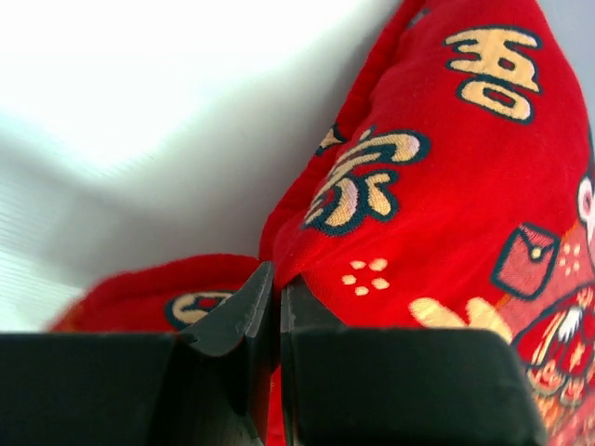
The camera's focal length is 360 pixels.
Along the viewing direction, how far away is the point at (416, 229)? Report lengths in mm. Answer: That's 172 mm.
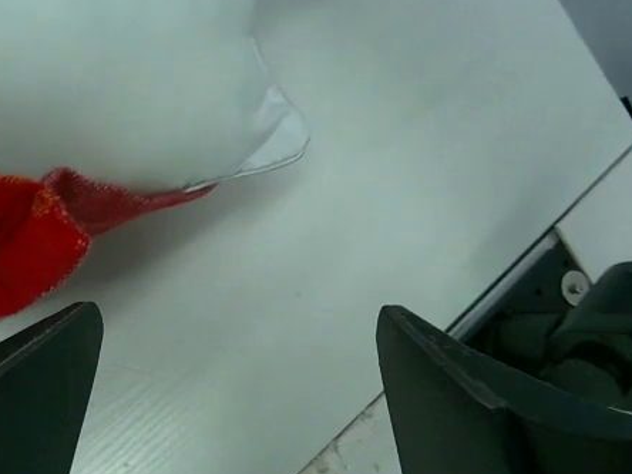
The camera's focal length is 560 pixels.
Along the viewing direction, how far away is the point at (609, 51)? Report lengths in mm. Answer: That's 575 mm.
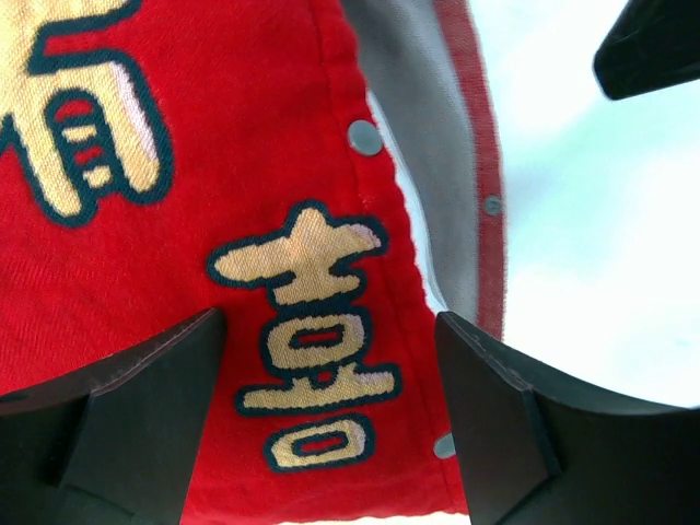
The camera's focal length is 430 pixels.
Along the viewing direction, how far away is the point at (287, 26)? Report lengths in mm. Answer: That's 140 mm.
